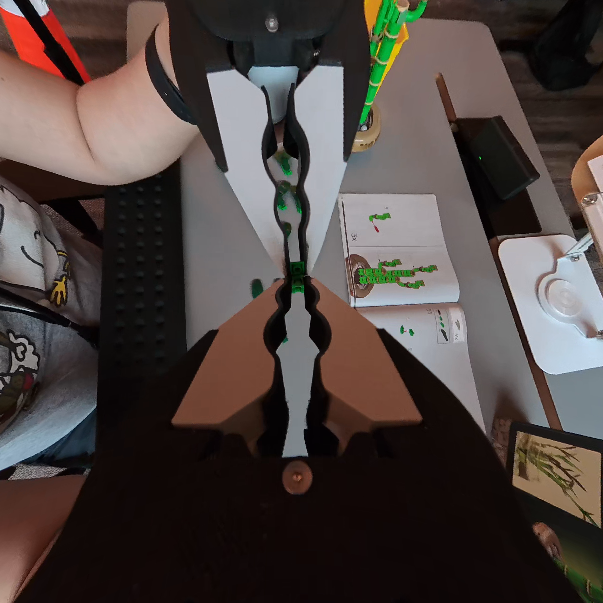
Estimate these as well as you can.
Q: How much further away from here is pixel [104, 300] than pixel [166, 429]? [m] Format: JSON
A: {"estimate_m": 0.256}
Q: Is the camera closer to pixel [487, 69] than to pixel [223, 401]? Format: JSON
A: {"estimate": false}
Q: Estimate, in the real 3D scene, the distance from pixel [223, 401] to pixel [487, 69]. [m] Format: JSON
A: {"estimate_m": 0.820}
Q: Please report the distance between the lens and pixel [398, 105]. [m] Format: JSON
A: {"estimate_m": 0.486}
